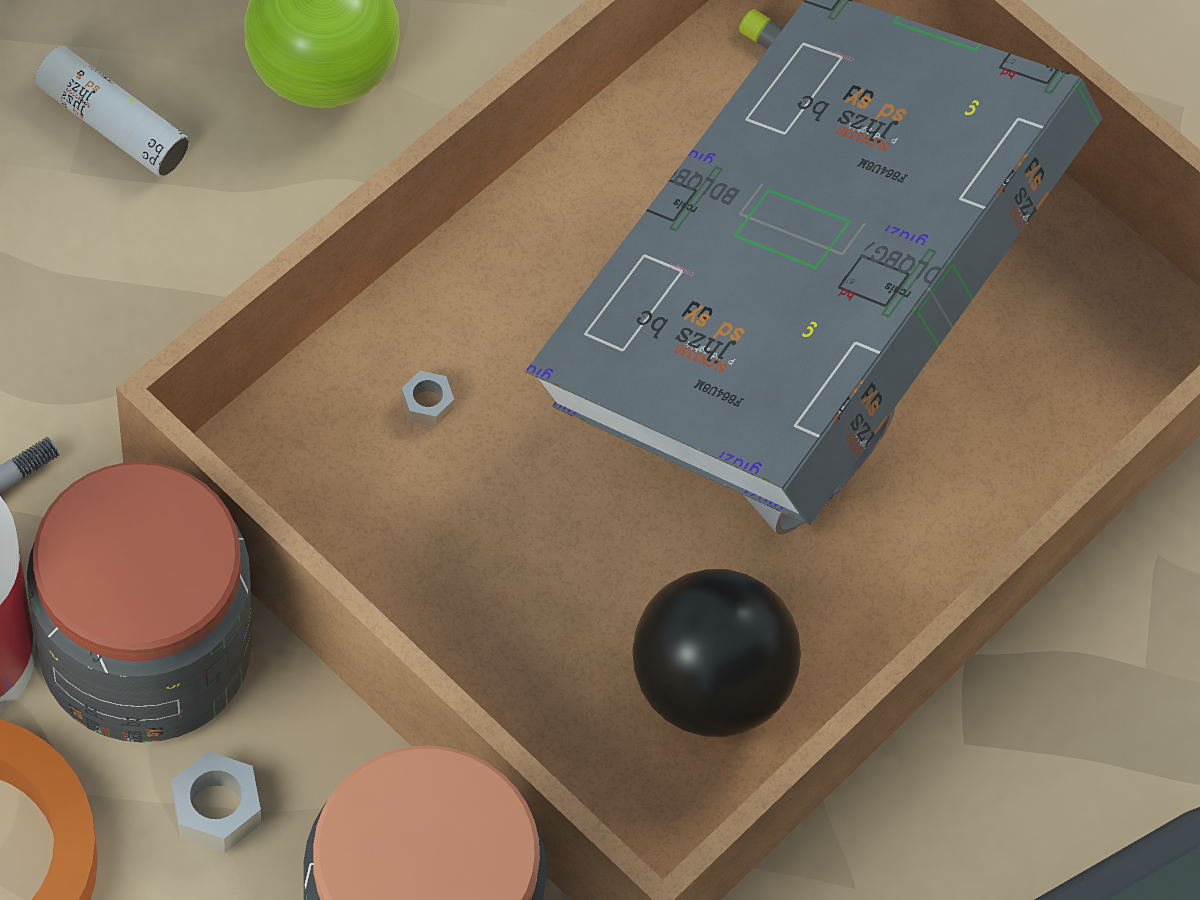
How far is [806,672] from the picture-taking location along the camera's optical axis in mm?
1493

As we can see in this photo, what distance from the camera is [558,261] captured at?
1.568 m

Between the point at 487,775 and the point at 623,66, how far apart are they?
40.7 cm

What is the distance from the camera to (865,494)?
1530 millimetres

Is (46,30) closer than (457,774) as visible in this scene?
No

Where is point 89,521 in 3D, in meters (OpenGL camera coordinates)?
(-0.194, -0.027, -1.399)

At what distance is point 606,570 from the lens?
1506mm

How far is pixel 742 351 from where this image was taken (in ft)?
4.680

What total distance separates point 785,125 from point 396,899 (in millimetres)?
374

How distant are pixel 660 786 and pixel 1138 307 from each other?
306 mm

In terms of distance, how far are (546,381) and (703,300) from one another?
0.071 m

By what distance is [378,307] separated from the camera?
1.551m

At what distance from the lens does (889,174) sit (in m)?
1.445

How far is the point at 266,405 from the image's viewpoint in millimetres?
1528

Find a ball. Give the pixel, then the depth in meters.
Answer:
[716, 653], 1.425 meters

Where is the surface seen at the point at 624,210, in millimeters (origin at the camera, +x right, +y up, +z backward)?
(11, 103, -1581)

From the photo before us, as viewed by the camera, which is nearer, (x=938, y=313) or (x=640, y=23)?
(x=938, y=313)

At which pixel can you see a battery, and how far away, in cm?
(111, 111), 156.4 cm
